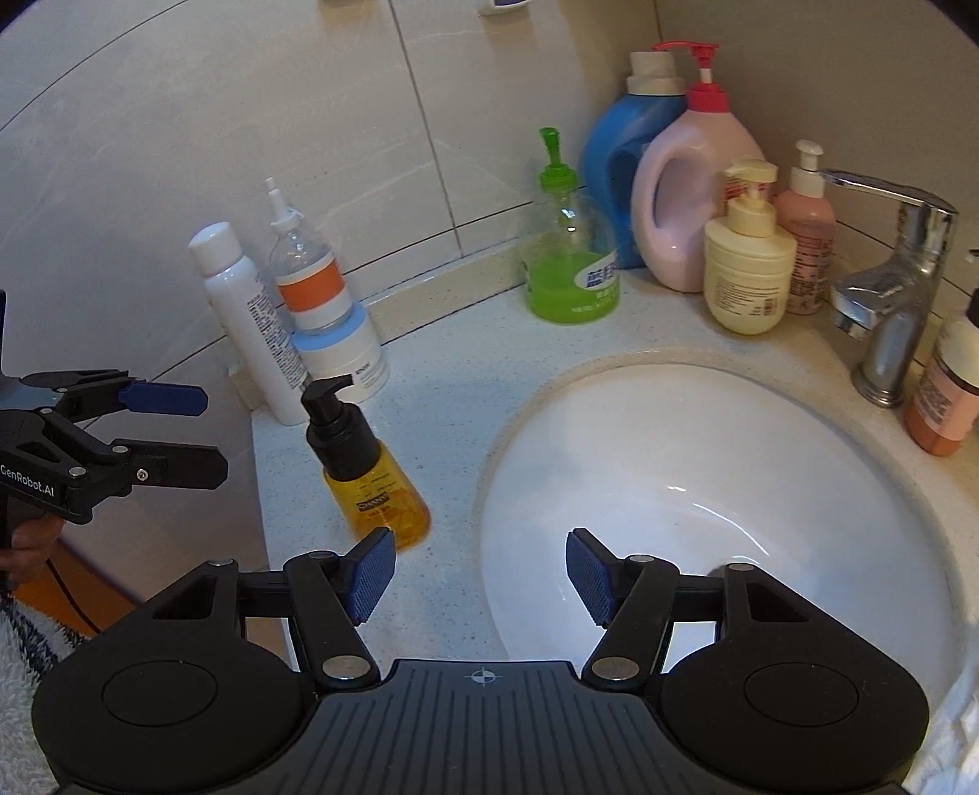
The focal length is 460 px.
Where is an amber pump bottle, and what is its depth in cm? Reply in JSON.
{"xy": [368, 484], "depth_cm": 22.5}
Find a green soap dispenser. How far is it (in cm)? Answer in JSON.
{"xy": [566, 249], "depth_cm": 34.1}
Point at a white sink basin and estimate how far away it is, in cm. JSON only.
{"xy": [695, 468], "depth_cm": 38.2}
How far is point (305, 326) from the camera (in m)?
0.327
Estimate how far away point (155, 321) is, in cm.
31.6
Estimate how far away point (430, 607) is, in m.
0.234
